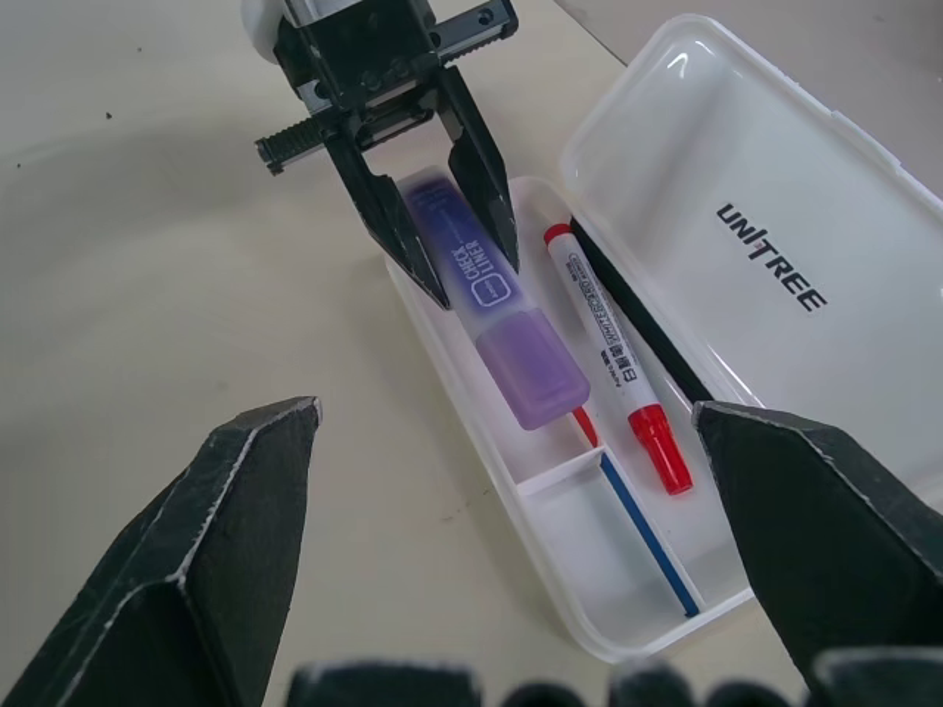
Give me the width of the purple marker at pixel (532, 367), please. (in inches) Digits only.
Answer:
0.9
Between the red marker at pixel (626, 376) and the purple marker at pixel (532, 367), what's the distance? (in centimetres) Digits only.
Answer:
5.9
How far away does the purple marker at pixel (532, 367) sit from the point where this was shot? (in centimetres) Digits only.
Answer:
18.8
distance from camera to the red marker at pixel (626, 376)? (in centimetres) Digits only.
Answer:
22.9
